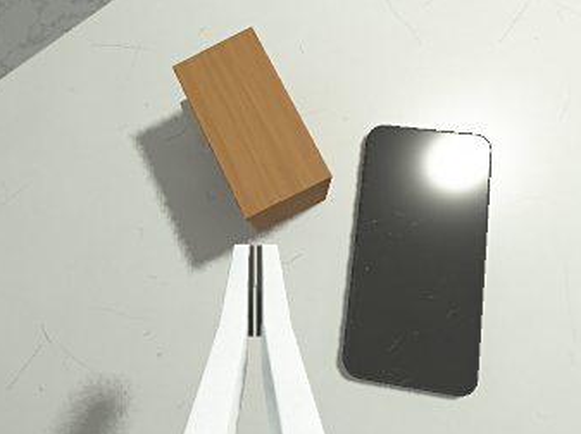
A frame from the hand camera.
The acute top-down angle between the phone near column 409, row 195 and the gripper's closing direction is 82 degrees.
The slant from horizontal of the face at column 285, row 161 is 0 degrees.
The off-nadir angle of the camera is 8 degrees.
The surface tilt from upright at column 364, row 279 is 89 degrees.
